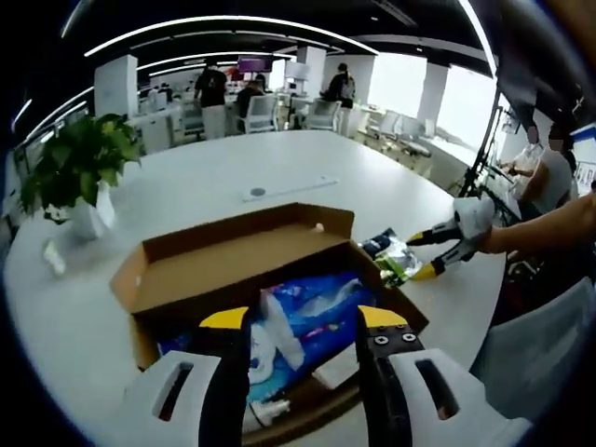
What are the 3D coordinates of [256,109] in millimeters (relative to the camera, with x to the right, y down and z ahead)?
(-628, -1482, 2218)

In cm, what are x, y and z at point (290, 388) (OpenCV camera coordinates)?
(-1.7, 19.3, 16.9)

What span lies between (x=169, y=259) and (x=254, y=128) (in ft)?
8.360

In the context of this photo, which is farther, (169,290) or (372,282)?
(372,282)

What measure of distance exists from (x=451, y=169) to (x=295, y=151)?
1.910 m

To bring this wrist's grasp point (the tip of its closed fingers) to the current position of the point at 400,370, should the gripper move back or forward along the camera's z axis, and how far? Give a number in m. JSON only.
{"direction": "back", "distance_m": 0.074}

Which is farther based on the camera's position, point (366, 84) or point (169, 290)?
point (366, 84)

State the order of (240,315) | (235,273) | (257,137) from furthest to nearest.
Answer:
(257,137)
(235,273)
(240,315)

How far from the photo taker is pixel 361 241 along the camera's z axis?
1.283ft

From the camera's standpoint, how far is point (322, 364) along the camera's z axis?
0.164 metres

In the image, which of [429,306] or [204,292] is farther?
[429,306]

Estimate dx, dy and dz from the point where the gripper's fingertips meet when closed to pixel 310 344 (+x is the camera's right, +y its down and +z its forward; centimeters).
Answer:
(0.8, 6.8, 4.3)

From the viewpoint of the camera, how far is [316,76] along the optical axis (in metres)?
4.925

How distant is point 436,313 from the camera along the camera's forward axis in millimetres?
263

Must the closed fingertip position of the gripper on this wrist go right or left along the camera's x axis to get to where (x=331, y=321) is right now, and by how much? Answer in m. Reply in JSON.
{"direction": "right", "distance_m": 0.029}

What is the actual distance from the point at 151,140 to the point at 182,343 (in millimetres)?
3085

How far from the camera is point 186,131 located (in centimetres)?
233.6

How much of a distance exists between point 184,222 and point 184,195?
120 mm

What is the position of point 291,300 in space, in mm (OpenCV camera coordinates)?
(-13, 80, 194)

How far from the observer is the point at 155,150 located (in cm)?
215.3

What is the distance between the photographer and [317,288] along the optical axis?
0.210 meters

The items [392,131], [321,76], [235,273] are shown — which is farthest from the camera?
[321,76]

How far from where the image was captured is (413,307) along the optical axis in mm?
182

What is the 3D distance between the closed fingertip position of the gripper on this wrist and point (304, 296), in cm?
8.0

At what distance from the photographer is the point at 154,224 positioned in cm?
35.5

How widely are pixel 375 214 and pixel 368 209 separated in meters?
0.026

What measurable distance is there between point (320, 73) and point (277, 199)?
6.474m
